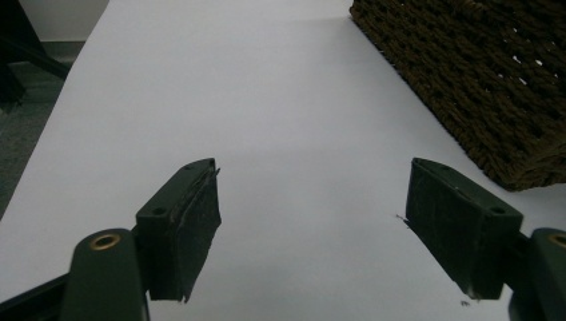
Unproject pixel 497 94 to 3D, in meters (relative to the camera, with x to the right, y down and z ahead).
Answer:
(0.131, -0.041, 0.176)

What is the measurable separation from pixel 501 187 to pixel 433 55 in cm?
10.7

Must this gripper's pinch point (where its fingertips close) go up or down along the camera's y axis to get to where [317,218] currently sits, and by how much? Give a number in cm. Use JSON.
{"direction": "down", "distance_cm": 2.4}

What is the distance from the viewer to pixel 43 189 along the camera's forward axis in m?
0.163

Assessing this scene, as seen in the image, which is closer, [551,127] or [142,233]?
[142,233]

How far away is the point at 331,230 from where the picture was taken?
0.156m

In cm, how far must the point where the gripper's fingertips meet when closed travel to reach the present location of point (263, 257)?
5.4

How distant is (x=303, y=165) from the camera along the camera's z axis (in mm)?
185

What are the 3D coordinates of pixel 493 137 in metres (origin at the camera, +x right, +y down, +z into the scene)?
(0.132, -0.015, 0.181)

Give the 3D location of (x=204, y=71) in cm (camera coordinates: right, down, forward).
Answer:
(-6.7, -7.6, 24.8)

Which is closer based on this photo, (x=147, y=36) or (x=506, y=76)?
(x=506, y=76)

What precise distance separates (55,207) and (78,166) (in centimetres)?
2.9

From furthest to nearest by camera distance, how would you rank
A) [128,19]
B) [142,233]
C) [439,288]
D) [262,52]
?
1. [128,19]
2. [262,52]
3. [439,288]
4. [142,233]

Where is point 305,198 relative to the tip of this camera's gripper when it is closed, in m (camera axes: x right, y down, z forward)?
(0.003, 0.014, 0.055)

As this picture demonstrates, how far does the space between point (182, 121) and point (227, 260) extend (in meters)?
0.110

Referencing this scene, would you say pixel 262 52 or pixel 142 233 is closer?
pixel 142 233

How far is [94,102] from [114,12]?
0.160 m

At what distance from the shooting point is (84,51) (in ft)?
0.849

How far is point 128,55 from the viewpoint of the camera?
0.259 metres

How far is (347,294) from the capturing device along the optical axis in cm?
13.4

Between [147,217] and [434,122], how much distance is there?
0.218m

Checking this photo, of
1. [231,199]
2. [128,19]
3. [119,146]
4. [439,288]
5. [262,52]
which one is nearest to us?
[439,288]

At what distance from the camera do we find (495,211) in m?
0.070

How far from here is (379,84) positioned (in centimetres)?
25.0

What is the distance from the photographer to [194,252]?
0.079 m

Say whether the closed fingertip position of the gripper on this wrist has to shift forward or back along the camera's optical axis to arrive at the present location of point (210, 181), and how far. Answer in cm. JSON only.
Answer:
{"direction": "back", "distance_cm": 2.3}

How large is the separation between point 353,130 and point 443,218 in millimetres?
133
